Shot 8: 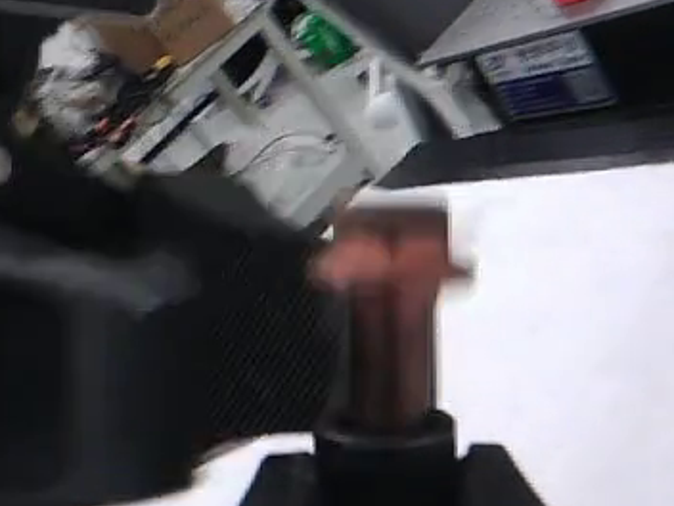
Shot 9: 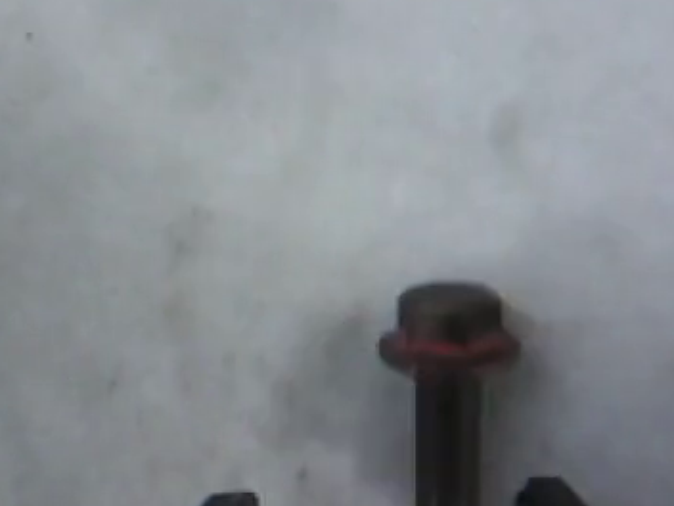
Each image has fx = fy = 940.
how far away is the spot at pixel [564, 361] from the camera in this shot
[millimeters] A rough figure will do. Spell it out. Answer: One hundred forty-three millimetres
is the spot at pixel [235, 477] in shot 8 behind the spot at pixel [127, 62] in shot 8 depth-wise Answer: No
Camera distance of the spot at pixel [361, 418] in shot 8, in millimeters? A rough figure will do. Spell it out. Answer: One hundred eleven millimetres
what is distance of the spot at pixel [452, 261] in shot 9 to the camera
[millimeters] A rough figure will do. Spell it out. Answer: One hundred forty-two millimetres
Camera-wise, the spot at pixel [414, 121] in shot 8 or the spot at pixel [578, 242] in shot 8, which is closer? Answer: The spot at pixel [578, 242] in shot 8
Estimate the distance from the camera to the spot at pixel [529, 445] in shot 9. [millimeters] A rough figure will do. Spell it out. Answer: One hundred forty-six millimetres
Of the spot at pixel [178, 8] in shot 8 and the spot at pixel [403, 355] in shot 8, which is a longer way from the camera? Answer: The spot at pixel [178, 8] in shot 8
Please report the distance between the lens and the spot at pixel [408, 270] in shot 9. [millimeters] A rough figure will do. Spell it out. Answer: One hundred forty-four millimetres
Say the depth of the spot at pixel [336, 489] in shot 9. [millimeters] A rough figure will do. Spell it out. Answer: One hundred fifty-four millimetres
